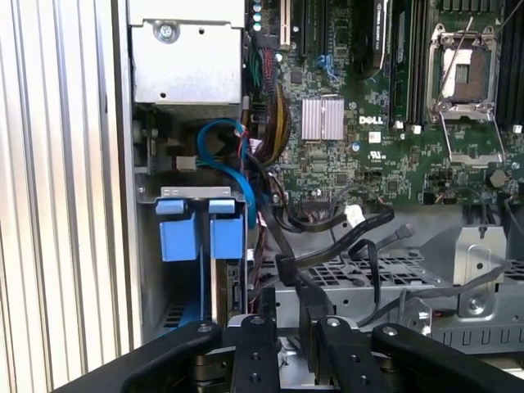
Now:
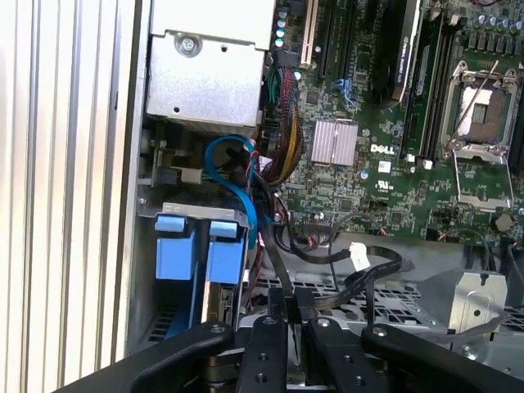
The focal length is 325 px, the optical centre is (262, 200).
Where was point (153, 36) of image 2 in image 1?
[132, 27]
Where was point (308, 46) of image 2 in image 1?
[285, 27]
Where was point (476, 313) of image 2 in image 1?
[478, 267]
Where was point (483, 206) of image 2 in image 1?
[475, 163]
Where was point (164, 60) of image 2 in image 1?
[145, 49]
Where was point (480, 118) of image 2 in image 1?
[463, 78]
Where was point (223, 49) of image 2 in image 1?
[201, 32]
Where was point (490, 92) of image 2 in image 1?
[470, 52]
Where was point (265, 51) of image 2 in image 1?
[241, 30]
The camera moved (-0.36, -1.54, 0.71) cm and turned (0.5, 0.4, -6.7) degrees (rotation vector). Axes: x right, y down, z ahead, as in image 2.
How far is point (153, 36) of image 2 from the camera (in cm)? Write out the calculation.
Same point in image 1: (132, 27)
Lens distortion: small
Without the rotation = (132, 27) rotated by (-0.5, -0.4, 6.7) degrees = (151, 16)
Shift in y = 16 - 36 = -20 px
Pixels from centre = 16 - 200 = -184 px
Depth = (focal length * move down - pixels from centre * move ahead) / shift = (325 * (-1.54) - (-184) * 0.71) / (-20) = (-500.5 - (-130.64)) / (-20) = -369.86 / (-20) = 18.5 cm
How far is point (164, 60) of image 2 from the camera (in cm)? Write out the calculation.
Same point in image 1: (145, 49)
Lens distortion: small
Without the rotation = (145, 49) rotated by (-0.5, -0.4, 6.7) degrees = (161, 39)
Shift in y = 39 - 60 = -21 px
Pixels from centre = 39 - 200 = -161 px
Depth = (focal length * move down - pixels from centre * move ahead) / shift = (325 * (-1.54) - (-161) * 0.71) / (-21) = (-500.5 - (-114.31)) / (-21) = -386.19 / (-21) = 18.4 cm
